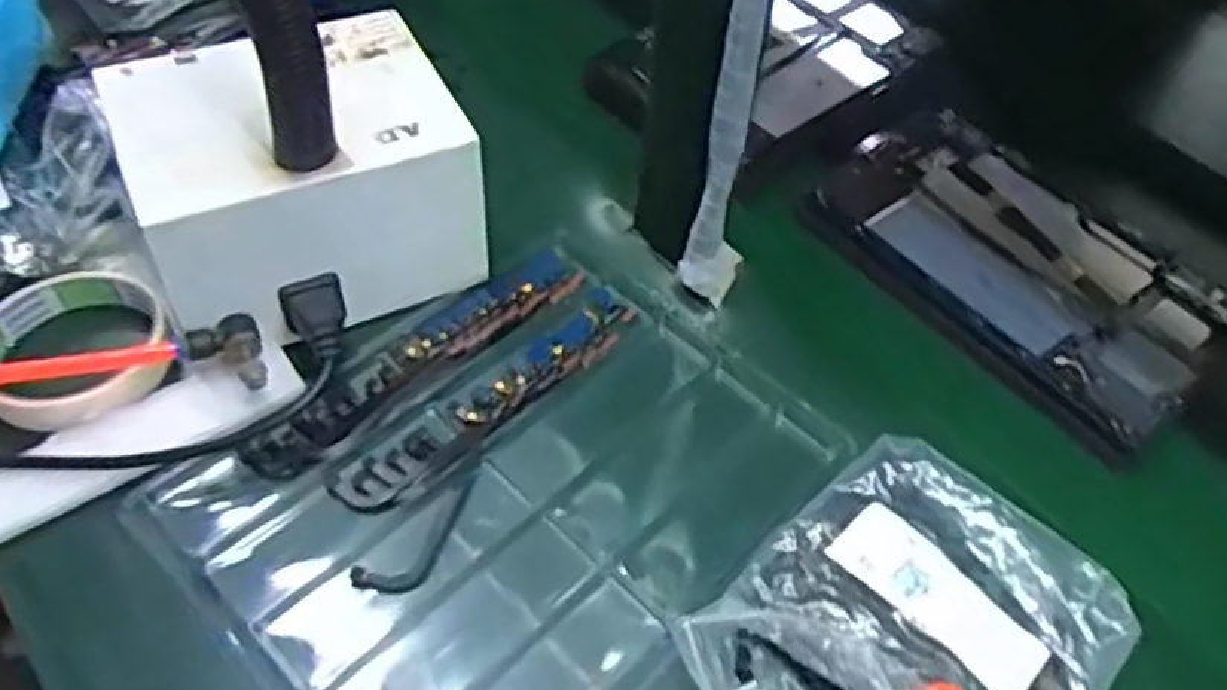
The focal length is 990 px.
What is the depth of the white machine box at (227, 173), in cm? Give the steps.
Opposite edges: (133, 215), (481, 144)
Actual size: about 18.6 cm
Apparent size = sqrt((481 - 133)^2 + (215 - 144)^2) = 355 px
Depth = focal length * actual size / apparent size = 990 * 18.6 / 355 = 51.9 cm
